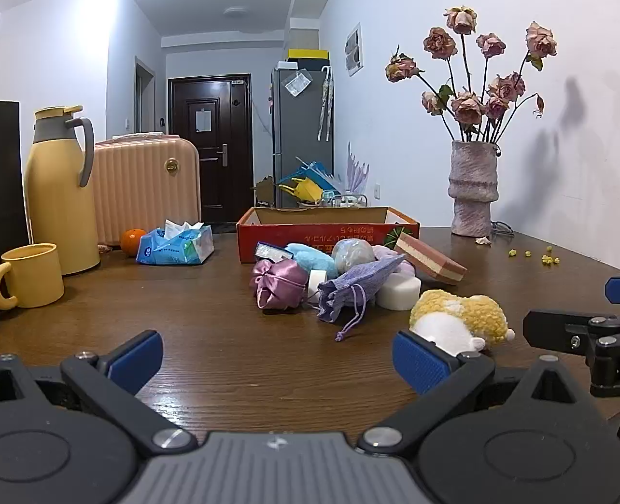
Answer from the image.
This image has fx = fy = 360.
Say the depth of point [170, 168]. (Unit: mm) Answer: 714 mm
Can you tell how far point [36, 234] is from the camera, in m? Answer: 0.516 m
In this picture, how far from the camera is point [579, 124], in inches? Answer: 25.9 in
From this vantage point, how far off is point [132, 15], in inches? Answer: 109.7 in
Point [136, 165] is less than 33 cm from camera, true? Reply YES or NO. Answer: NO
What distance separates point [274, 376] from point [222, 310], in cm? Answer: 16.3 cm
